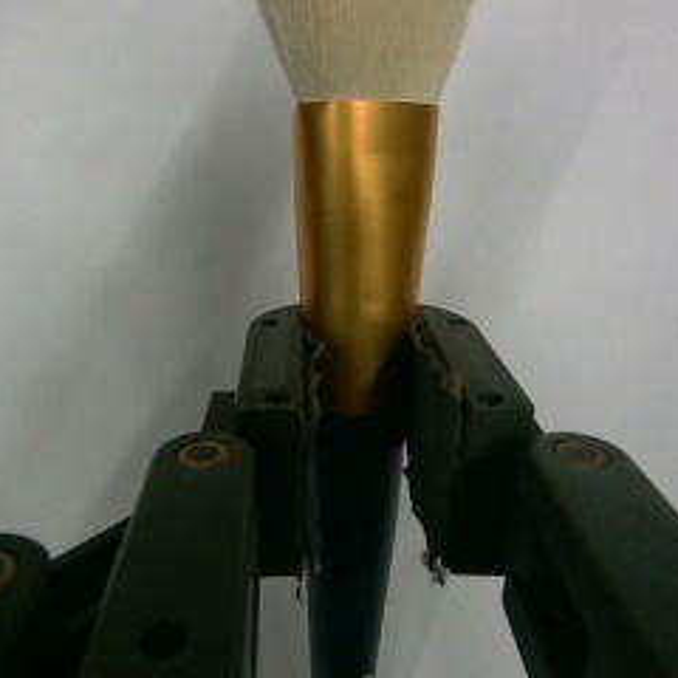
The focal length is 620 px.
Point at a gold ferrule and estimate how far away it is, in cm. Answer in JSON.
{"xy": [363, 139], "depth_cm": 7.5}
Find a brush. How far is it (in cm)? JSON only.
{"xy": [368, 49], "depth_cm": 7.2}
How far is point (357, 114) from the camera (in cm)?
7.4
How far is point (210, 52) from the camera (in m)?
0.159
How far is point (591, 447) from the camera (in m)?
0.071
